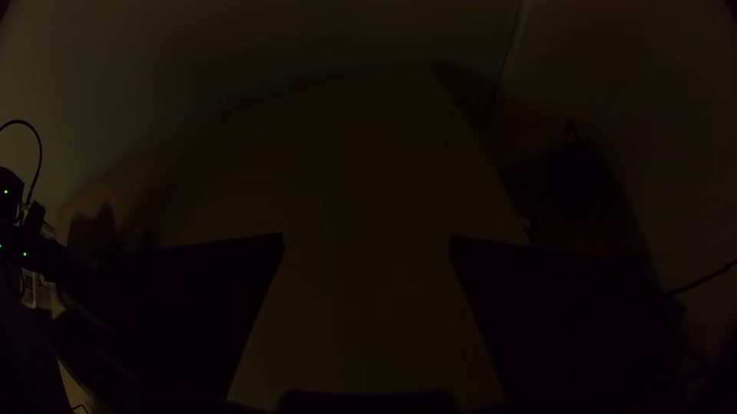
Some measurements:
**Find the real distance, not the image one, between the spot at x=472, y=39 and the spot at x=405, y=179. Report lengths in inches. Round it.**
15

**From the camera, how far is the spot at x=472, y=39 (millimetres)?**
492

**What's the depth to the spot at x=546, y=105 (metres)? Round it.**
0.76

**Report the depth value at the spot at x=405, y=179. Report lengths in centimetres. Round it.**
34

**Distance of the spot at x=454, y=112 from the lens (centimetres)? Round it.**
39

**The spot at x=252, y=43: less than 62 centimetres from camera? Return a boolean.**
True

